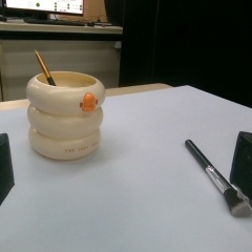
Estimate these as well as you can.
open gripper how much for the cream ringed holder at (66, 117)? Give it in meters. Leave out the unit. 0.096
Checking: how far is the cream ringed holder at (66, 117) from the black makeup brush at (215, 174)? Give it in meters. Leave out the unit. 0.202
